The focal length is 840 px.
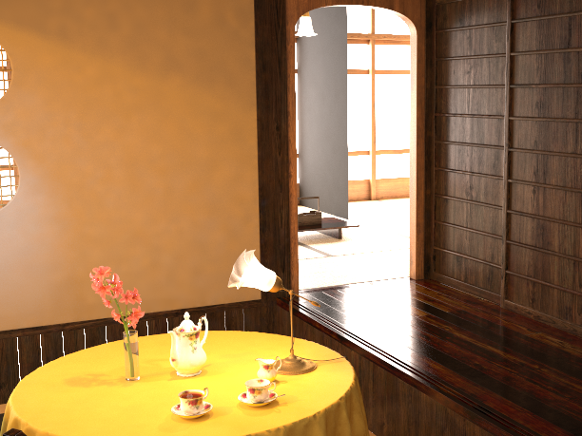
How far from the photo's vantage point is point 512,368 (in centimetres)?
411

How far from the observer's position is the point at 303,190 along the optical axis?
399 inches

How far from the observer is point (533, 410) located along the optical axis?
3.55m

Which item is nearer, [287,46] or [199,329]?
[199,329]

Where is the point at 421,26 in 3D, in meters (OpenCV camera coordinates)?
(0.91, -1.34, 5.84)

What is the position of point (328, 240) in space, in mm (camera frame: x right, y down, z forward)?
(349, 211, 7798)

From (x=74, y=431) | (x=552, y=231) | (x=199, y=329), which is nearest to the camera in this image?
(x=74, y=431)

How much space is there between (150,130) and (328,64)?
14.3 feet

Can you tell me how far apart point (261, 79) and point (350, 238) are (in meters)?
2.76

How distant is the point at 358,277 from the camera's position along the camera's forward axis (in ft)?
20.4

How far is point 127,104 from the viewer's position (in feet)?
16.9

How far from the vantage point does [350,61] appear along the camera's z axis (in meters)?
14.9

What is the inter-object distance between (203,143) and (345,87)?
12.5ft

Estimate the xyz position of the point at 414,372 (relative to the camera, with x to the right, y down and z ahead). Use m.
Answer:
(0.60, 0.76, 4.11)

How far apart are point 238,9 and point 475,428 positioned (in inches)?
120

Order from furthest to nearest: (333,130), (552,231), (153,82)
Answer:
(333,130), (153,82), (552,231)

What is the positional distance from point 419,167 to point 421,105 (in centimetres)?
44

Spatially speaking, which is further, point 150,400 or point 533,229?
point 533,229

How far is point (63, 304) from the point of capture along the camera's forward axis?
17.0 feet

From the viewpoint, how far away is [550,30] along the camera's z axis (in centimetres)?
467

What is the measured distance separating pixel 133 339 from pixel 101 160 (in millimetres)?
2057

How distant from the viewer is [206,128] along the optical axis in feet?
17.6

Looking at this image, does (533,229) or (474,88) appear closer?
(533,229)
